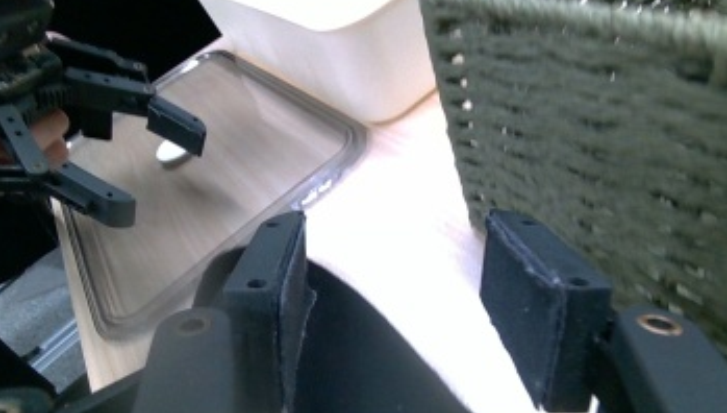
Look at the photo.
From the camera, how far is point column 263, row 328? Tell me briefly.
7.1cm.

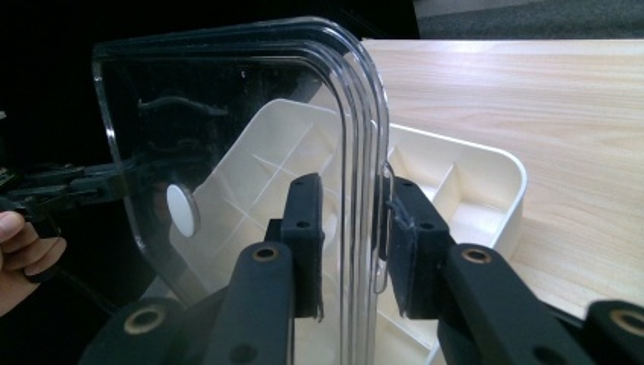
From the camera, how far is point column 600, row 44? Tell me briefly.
30.4cm.

